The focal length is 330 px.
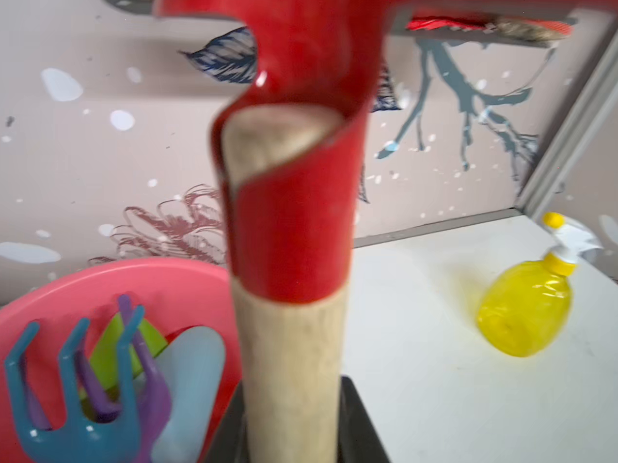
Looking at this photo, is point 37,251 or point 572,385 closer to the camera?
point 37,251

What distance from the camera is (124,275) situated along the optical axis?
0.233m

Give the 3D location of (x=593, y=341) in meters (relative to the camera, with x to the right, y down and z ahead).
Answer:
(0.410, 0.146, 0.500)

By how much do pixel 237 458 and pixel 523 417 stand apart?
1.467ft

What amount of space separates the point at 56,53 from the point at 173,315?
266mm

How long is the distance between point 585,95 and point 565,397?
52.8 cm

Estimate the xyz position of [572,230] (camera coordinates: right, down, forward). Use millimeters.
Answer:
(284, -2, 364)

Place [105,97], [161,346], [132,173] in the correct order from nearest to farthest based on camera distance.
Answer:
[161,346], [105,97], [132,173]

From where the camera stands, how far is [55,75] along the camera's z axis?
12.10 inches

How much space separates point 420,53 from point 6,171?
542 mm

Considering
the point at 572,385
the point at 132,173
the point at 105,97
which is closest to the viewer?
the point at 105,97

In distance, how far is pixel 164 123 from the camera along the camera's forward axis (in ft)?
1.244

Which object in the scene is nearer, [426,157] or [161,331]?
[161,331]

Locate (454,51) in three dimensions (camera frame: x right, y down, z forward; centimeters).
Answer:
(22.3, -26.1, 49.5)

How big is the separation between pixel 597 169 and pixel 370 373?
0.626 metres

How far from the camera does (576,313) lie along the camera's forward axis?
0.537 m

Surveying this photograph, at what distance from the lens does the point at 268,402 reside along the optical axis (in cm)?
5.8

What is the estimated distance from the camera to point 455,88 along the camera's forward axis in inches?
21.33

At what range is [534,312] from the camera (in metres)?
0.412

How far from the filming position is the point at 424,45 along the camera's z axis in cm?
46.7

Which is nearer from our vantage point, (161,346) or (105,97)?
(161,346)

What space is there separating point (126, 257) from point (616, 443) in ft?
2.068

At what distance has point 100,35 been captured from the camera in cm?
30.4
